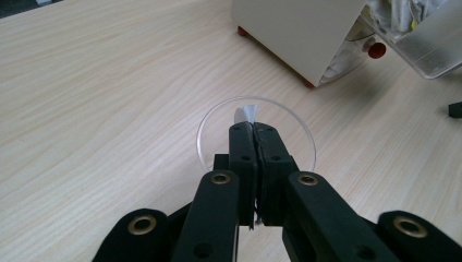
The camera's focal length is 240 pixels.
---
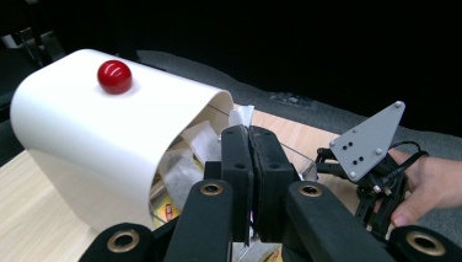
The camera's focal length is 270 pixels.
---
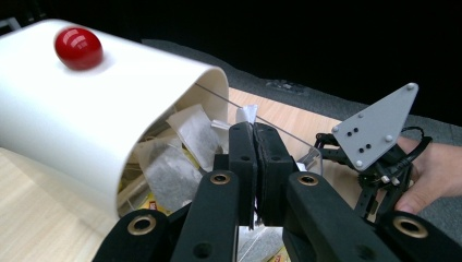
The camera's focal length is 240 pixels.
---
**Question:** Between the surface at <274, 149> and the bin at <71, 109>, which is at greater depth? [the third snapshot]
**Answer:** the bin at <71, 109>

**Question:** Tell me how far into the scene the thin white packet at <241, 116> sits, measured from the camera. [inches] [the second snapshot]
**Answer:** The camera is 5.6 in from the thin white packet at <241, 116>.

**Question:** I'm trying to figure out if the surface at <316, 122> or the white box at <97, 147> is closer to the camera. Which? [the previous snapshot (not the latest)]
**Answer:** Looks like the white box at <97, 147>.

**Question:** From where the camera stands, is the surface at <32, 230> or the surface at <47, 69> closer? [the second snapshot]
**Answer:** The surface at <47, 69> is in front.

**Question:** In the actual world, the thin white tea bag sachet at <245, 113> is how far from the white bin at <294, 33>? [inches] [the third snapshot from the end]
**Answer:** Looks like 6.4 in.

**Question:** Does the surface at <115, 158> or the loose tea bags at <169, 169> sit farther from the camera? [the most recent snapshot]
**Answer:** The loose tea bags at <169, 169>.

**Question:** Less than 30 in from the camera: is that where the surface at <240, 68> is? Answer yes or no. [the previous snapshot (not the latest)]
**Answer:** no

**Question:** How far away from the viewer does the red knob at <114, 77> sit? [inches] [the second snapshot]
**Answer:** Close to 7.9 in.

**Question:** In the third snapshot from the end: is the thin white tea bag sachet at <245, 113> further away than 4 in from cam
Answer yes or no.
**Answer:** yes

